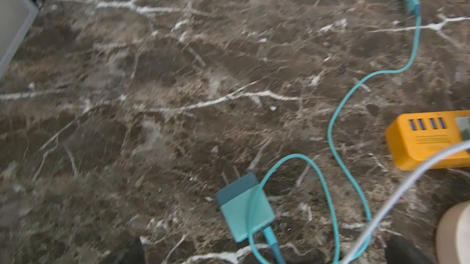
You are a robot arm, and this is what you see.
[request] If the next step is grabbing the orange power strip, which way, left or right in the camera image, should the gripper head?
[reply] right
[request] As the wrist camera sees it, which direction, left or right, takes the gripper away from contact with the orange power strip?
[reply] left
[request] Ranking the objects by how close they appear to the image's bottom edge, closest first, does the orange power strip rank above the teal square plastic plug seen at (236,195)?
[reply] no
